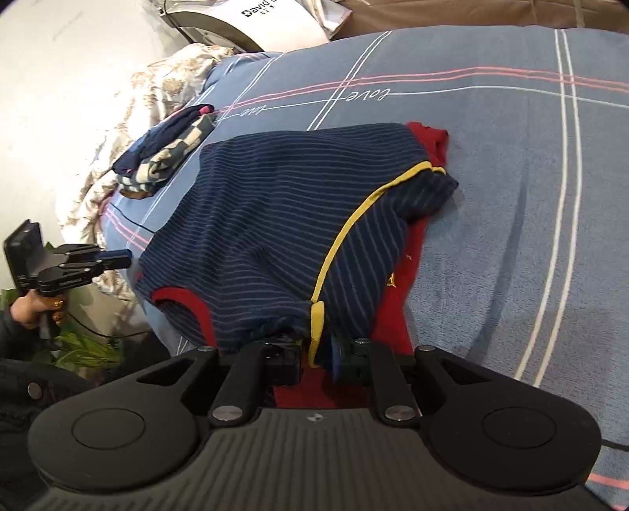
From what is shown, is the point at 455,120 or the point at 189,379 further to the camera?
the point at 455,120

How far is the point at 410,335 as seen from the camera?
18.4 centimetres

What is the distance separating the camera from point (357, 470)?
41mm

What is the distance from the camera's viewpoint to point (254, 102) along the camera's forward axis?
527 millimetres

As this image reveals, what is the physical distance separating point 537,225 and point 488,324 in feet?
0.277

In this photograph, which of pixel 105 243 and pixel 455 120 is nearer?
pixel 455 120

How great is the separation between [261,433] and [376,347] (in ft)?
0.181

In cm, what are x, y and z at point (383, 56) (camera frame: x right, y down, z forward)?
(10.3, -32.0, 37.8)

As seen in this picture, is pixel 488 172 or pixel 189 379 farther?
pixel 488 172

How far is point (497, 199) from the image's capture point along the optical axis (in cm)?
19.6

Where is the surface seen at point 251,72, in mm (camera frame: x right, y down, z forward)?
(-181, -493, 653)

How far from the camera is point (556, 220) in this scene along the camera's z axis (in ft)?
0.531

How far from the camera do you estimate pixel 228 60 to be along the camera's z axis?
0.769m

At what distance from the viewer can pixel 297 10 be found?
0.879m

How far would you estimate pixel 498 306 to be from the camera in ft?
0.538

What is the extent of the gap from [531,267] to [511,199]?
2.31 inches

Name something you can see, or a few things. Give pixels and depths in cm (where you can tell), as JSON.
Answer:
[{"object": "small garment", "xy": [274, 219]}, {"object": "blue bedspread", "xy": [511, 196], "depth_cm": 19.0}]

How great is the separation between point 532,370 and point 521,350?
0.015 m
